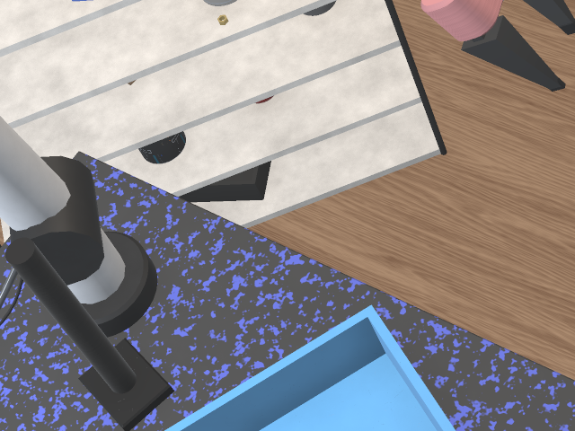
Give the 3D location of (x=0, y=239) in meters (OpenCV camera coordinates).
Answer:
(-0.482, 0.040, 2.676)

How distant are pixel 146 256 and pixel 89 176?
0.392 feet

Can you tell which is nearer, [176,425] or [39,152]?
[176,425]

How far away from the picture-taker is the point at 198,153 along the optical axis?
2457mm

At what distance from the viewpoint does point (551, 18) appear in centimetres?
154.8

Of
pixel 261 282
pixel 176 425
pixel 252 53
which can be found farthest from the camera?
pixel 252 53

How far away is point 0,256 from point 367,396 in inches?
19.01

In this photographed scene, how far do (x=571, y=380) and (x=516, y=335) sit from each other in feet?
2.628

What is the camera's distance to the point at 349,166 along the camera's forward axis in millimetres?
2529

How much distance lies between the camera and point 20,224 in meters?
1.539

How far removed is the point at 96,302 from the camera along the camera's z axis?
165.8 cm

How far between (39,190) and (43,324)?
236mm

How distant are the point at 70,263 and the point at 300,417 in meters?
0.273

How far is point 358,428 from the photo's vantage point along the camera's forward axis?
1522mm

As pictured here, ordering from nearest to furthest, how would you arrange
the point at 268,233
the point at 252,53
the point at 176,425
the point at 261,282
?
1. the point at 176,425
2. the point at 261,282
3. the point at 252,53
4. the point at 268,233

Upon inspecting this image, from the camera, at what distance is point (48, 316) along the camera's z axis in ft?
5.615

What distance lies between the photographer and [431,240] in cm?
242.0

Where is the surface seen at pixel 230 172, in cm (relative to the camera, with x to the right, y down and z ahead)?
(-8.7, -6.5, 242.3)

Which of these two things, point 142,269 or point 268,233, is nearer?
point 142,269

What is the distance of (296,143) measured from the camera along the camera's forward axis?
2410mm

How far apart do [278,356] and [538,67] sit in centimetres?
38.7

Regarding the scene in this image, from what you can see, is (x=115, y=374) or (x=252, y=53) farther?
(x=252, y=53)

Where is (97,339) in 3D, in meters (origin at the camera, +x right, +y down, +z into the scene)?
(-0.183, 0.120, 1.535)
